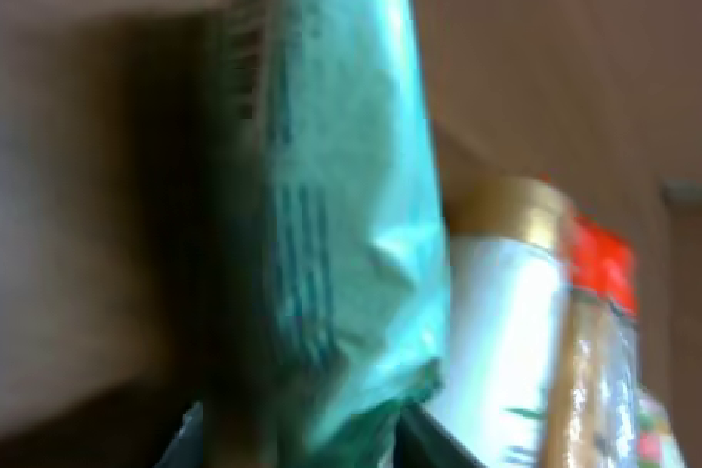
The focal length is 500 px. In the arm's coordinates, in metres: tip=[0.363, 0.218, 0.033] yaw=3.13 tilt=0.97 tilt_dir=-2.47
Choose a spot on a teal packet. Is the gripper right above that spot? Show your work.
Teal packet: at (327, 185)
Where the gripper would land: (296, 429)
Offset right in the image ~ -0.010 m (measured in the arm's xy plane; from this camera angle, the point appears right of the landing spot)
Offset up in the image ~ 0.043 m
Image right, in the arm's axes = (cos(yaw), sin(yaw)) = (cos(3.13), sin(3.13)) = (-1.000, 0.012)
Image up, in the arm's axes = (-sin(yaw), cos(yaw)) = (-0.012, -1.000)
Move = offset right * image right + offset up * image up = -0.010 * (-1.000, 0.012) + 0.043 * (-0.012, -1.000) = (0.009, -0.043) m
Goal = tip + move = (0.363, 0.218) + (0.009, -0.043) = (0.372, 0.175) m
Length of the move = sqrt(0.009**2 + (-0.043)**2) = 0.044 m
Lined up (within 0.02 m)? 0.044 >= 0.02, so no
